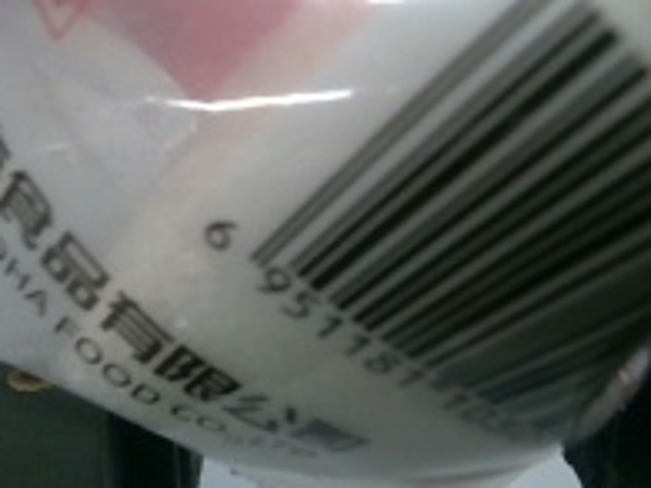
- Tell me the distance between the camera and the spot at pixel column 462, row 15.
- approximately 43 mm
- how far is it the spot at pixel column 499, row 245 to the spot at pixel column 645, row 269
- approximately 10 mm
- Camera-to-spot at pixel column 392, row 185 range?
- approximately 48 mm
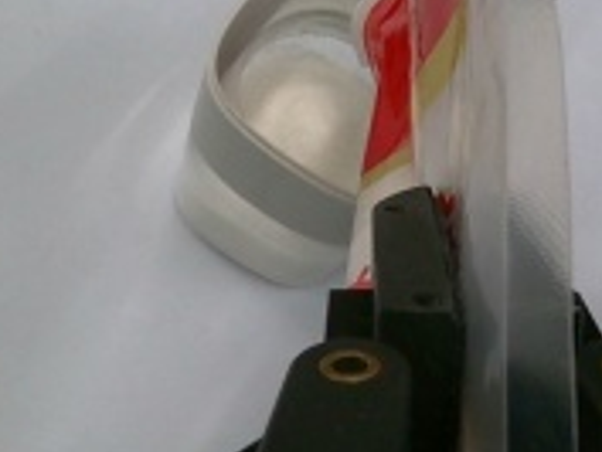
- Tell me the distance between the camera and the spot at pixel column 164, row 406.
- approximately 271 mm
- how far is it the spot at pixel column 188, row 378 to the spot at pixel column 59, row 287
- approximately 57 mm
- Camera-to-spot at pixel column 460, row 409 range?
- approximately 83 mm
